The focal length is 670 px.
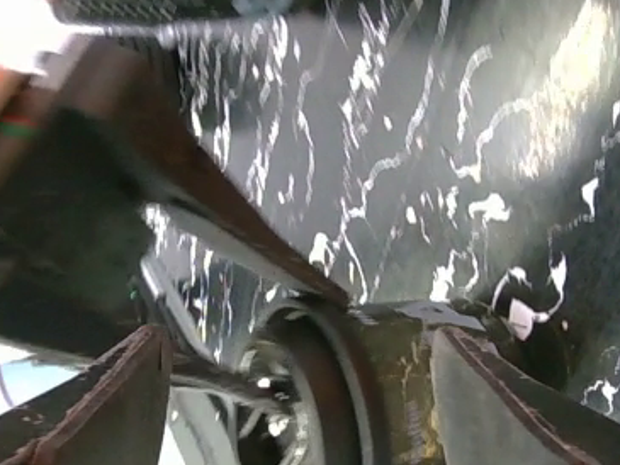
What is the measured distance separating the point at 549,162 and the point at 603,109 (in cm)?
2.9

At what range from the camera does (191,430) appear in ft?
2.121

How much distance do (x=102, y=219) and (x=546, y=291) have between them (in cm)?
16.8

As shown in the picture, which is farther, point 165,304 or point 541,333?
point 165,304

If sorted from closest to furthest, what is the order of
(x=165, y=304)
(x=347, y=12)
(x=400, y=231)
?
(x=400, y=231) < (x=347, y=12) < (x=165, y=304)

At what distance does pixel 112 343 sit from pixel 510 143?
17.1 centimetres

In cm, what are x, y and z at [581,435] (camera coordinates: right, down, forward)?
(3.4, 2.6, 8.3)

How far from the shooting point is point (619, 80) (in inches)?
8.85

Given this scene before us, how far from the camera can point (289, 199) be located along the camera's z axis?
43.5 centimetres

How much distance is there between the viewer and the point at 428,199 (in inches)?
12.41

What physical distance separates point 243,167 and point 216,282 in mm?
118

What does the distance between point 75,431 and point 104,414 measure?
11 mm

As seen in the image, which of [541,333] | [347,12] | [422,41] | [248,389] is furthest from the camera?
[347,12]

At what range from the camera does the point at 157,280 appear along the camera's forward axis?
2.334 feet

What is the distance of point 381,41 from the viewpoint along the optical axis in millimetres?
337

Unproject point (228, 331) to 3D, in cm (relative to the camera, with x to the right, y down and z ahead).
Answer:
(-6.8, 8.2, 54.9)

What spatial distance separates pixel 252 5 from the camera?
0.353 metres

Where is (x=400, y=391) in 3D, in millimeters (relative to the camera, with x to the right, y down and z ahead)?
(29, 51, 213)

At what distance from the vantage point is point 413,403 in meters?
0.214

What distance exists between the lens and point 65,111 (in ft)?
0.587

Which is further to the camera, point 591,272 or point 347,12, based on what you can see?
point 347,12

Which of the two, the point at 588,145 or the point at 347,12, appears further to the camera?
the point at 347,12

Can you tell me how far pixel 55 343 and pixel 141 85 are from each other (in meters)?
0.076
